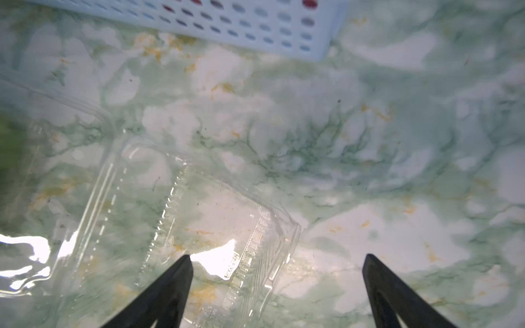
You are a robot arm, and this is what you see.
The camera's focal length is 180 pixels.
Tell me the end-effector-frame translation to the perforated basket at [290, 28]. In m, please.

0.011 m right, 0.107 m up, 0.085 m forward

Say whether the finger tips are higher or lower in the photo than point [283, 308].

Higher

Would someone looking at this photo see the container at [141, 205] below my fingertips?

Nope

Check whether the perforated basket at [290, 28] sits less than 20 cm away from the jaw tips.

Yep

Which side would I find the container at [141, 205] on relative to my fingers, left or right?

Left

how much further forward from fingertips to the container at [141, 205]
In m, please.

Roughly 0.080 m

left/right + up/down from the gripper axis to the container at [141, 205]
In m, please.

0.132 m left, 0.031 m down

